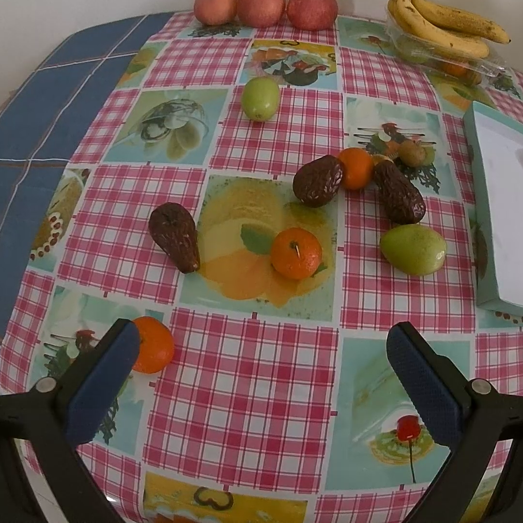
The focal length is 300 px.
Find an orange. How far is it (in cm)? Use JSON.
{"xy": [297, 253], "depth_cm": 19.5}
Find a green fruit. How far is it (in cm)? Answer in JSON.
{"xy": [413, 248], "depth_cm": 18.8}
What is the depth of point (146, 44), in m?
0.367
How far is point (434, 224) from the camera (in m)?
0.229
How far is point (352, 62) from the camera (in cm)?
32.2
